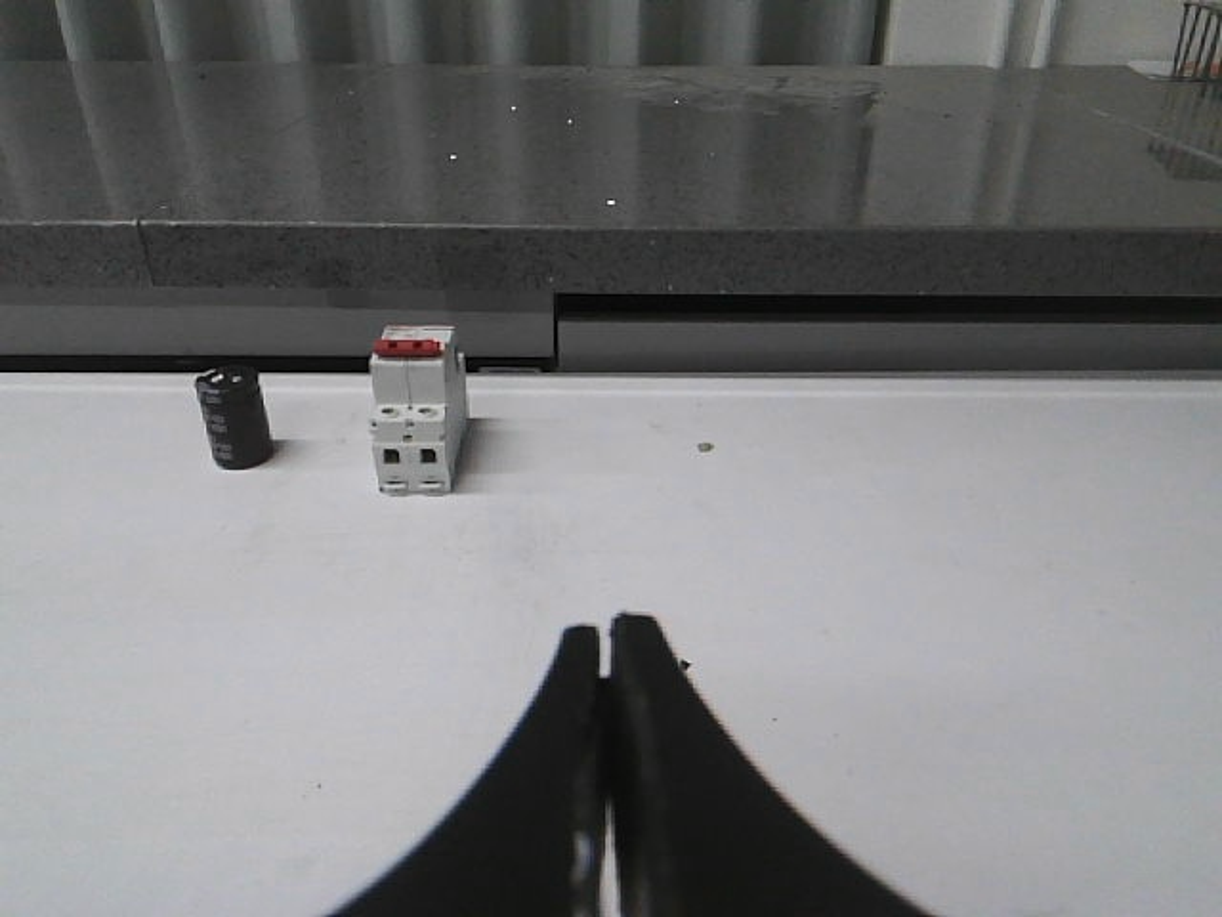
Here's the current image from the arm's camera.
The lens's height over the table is 256mm.
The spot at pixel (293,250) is 86mm above the table.
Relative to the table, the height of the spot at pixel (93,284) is 66mm.
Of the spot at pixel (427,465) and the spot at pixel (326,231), the spot at pixel (326,231) is higher.
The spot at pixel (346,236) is 94mm above the table.
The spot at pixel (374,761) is 0mm above the table.
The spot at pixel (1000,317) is 28mm above the table.
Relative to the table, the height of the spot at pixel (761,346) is 16mm.
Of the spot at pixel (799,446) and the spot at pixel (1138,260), the spot at pixel (799,446) is lower.
